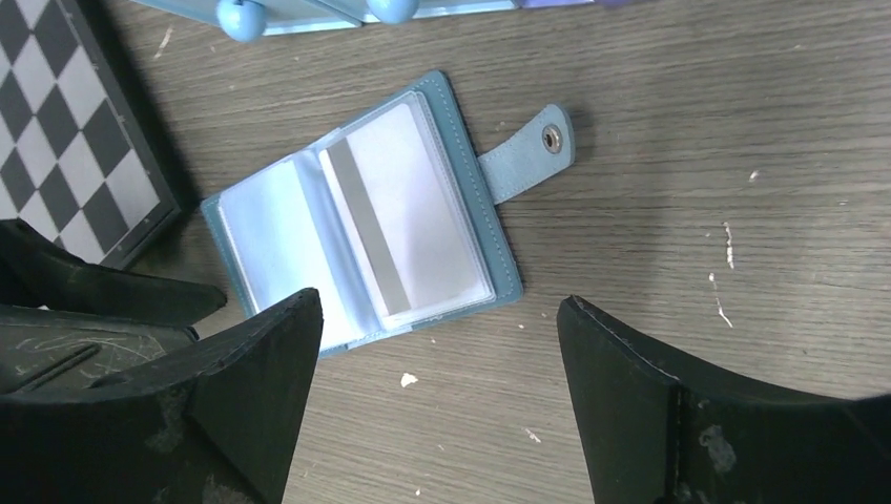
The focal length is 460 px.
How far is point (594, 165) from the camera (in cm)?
17.6
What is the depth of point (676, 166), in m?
0.164
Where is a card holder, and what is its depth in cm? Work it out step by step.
Location: (360, 221)
Endpoints: (353, 121), (463, 315)
Apparent size = sqrt((463 - 353)**2 + (315 - 121)**2) = 223 px
True size ~ 10.2 cm
Depth = focal length * true size / apparent size = 460 * 10.2 / 223 = 21.0 cm
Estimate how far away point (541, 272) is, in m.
0.191
